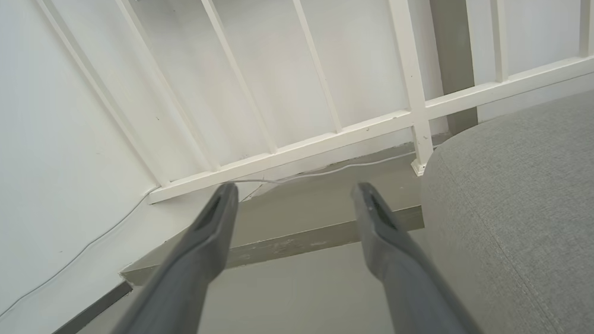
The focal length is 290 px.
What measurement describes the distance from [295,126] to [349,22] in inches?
14.67

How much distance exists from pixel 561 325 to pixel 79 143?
1.01m

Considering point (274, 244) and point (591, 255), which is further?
point (274, 244)

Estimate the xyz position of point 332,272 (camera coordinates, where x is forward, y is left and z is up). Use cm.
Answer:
(71.5, -8.7, -25.9)

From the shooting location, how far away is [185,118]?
2.591ft

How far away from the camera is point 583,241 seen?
0.22m

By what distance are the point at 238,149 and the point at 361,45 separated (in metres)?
0.56

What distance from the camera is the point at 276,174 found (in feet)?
3.66

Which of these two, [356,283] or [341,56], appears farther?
[341,56]

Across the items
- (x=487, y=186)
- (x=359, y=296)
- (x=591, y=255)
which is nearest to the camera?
(x=591, y=255)

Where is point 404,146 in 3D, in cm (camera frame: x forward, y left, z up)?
(95.2, -34.8, 6.5)

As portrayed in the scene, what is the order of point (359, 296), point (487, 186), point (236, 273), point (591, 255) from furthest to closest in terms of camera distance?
point (236, 273)
point (359, 296)
point (487, 186)
point (591, 255)

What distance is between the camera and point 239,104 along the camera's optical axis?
3.330 feet

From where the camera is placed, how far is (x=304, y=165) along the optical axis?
1080mm

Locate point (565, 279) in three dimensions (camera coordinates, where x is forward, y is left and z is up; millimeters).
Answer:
(212, -198, -83)

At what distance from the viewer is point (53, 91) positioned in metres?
0.73

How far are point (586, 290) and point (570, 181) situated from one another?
11.3cm

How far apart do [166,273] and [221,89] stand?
99.7 centimetres

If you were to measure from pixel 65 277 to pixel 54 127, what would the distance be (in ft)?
1.46

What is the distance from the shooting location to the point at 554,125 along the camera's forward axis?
1.113 feet

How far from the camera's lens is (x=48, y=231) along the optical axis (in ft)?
2.55

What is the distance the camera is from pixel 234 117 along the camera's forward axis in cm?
104.2

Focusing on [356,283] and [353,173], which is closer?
[356,283]
